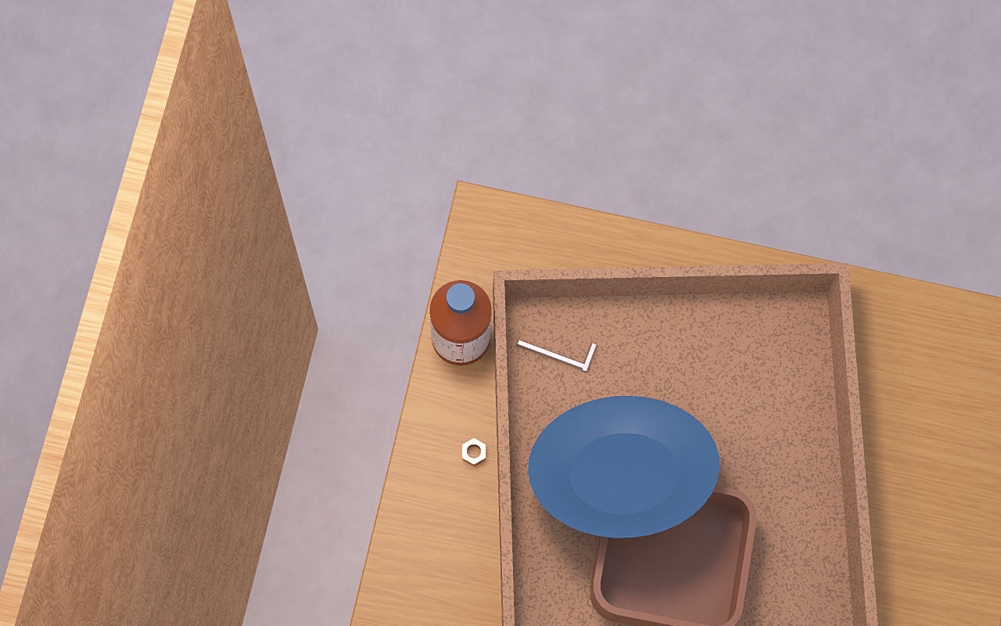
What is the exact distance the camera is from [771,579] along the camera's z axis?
210.8 centimetres

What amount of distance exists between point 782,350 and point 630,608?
1.139ft

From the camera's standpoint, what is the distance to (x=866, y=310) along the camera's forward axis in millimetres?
2198

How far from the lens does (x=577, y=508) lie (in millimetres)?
2031

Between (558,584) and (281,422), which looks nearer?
(558,584)

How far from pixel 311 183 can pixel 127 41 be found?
409mm

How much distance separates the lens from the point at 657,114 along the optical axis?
3.215 m

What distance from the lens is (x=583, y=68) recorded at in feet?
10.617

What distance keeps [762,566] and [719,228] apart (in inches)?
44.70

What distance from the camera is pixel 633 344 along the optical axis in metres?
2.179

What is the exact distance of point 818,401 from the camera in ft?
7.102

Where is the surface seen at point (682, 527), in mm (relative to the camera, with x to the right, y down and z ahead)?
(203, 240, 2119)

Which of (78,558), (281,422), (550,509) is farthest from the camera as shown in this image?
(281,422)

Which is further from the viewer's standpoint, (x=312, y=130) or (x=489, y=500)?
(x=312, y=130)

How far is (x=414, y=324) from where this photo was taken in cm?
310.6

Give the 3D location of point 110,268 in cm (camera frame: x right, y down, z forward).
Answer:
(-35.0, -4.0, 170.1)

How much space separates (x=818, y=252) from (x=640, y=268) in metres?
1.091
